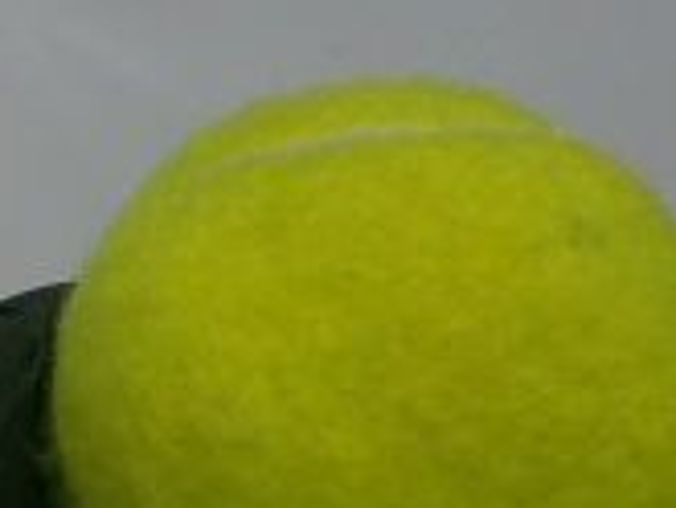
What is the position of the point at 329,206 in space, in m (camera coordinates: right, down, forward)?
(-0.001, -0.004, 0.071)

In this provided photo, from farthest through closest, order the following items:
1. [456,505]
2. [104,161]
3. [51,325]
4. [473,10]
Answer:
[473,10] > [104,161] > [51,325] > [456,505]

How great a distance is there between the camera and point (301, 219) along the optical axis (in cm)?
7.1

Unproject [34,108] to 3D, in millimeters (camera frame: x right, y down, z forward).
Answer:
(-88, -42, 256)

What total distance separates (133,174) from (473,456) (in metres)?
0.200

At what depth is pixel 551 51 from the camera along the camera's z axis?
29.8 centimetres

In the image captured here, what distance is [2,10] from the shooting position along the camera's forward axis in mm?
272

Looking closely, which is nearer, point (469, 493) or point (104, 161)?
point (469, 493)

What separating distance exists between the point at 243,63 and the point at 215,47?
0.011m

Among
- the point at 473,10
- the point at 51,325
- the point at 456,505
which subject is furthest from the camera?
the point at 473,10

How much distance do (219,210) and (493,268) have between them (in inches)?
0.89

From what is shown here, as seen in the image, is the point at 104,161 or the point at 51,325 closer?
the point at 51,325

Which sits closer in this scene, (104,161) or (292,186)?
(292,186)

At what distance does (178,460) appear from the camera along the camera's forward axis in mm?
67

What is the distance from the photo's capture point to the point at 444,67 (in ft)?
0.943

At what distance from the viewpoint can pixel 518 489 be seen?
6.5 cm

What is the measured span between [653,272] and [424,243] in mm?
20

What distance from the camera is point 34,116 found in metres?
0.254

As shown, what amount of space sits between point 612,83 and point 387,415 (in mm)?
254

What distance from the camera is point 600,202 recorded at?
0.244 feet

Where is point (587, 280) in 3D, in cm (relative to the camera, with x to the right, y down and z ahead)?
(1.9, 0.2, 7.0)

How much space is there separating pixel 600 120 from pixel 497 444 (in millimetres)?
238

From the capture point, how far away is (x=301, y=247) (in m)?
0.070
